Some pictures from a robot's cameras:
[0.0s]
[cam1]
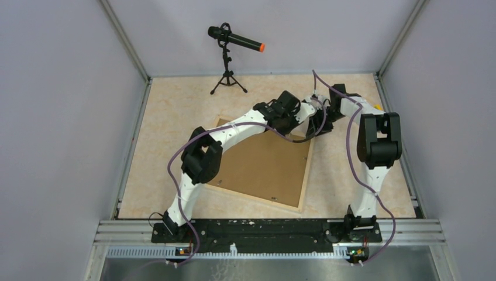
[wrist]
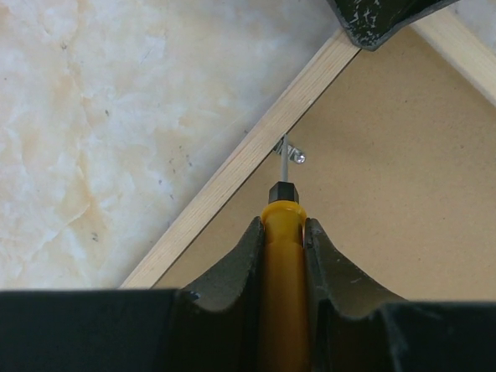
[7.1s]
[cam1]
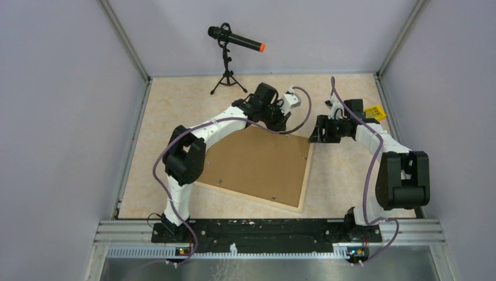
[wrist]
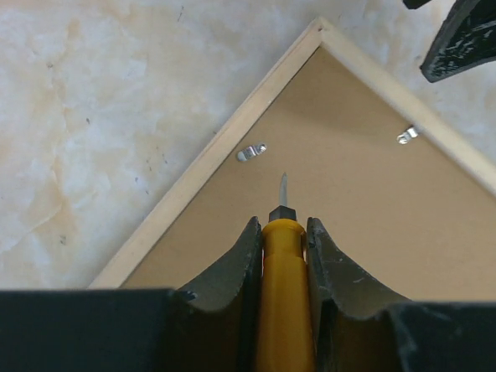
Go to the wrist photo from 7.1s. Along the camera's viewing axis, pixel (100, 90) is 27.4 centimeters out.
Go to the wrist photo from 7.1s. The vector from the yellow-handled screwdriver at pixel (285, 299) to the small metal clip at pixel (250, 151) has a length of 17.3 centimeters.
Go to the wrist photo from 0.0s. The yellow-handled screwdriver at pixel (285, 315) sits 9.6 centimeters from the camera.
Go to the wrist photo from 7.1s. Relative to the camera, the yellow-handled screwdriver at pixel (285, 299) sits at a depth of 9.9 centimeters.
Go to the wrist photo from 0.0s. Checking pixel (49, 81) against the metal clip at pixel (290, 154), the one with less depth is the metal clip at pixel (290, 154).
